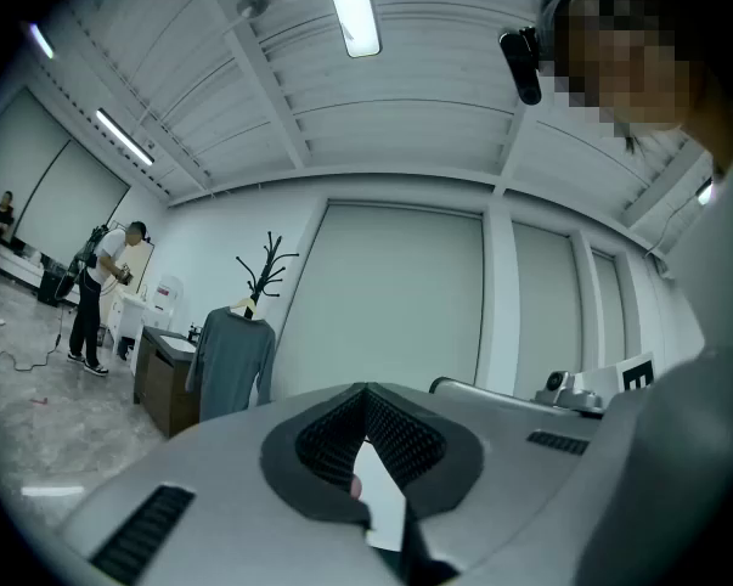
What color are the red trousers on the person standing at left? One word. Black
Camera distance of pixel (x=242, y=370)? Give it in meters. Approx. 0.87 m.
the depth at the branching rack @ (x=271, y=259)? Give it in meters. Approx. 1.17 m.
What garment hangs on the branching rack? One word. Shirt
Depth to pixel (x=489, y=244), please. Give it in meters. Approx. 1.37 m.
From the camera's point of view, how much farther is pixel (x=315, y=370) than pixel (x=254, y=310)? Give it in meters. Approx. 0.30 m.
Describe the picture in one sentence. A fisheye view over a grey gripper device shows a white room with covered windows, a coat rack, a dark cabinet, a person standing at left wearing a backpack, and another person close by at right with a blurred face.
